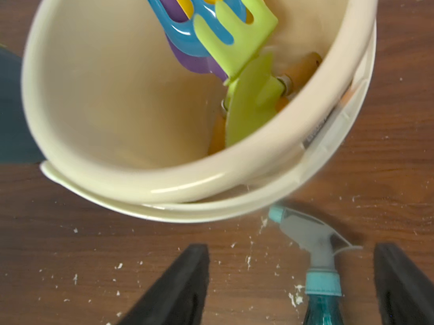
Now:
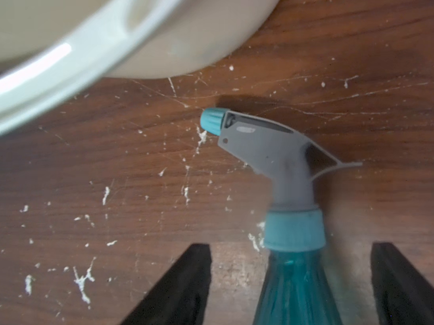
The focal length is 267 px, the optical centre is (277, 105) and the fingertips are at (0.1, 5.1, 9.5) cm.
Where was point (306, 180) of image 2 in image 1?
[331, 254]
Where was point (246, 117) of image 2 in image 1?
[296, 213]
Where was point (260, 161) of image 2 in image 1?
[303, 239]
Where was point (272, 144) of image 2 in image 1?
[312, 229]
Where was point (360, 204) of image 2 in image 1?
[361, 275]
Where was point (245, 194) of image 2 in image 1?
[289, 264]
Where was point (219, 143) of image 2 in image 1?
[279, 227]
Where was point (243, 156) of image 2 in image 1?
[293, 236]
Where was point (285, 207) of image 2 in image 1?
[319, 268]
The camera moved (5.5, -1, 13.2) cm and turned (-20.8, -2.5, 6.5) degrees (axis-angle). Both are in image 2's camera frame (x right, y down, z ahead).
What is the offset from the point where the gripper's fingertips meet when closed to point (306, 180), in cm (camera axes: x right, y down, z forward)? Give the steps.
Same point in image 1: (331, 254)
Lens distortion: small, but non-square pixels can throw off triangulation
Estimated depth: about 14.5 cm
Right of the camera: about 1.6 cm
Down from the camera: about 3.8 cm
From the fingertips = (right, down, depth) - fingertips = (1.6, 3.8, 14.5) - (0.1, 5.1, 9.5) = (1.5, -1.3, 5.0) cm
Is that point where the fingertips would close? no
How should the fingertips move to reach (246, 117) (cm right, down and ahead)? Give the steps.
Same point in image 1: (296, 213)
Lens distortion: small
Corrected for the turn = (296, 213) rotated by (20.8, 2.5, -6.5) degrees = (312, 108)
Parallax in x = 312 - 246 = 66 px
Pixels from centre = 312 - 277 = 35 px
Depth = (focal length * move right - pixels from centre * move ahead) / parallax = (267 * 5.5 - 35 * 13.2) / 66 = (1468.5 - 462) / 66 = 1006.5 / 66 = 15.2 cm
Right of the camera = (x - centre x) * depth / focal length = (246 - 277) * 15.2 / 267 = -1.8 cm
Down from the camera = (y - centre y) * depth / focal length = (117 - 105) * 15.2 / 267 = 0.7 cm
From the fingertips = (right, down, depth) - fingertips = (-1.8, 0.7, 15.2) - (0.1, 5.1, 9.5) = (-1.9, -4.4, 5.7) cm
Is that point where the fingertips would close? no
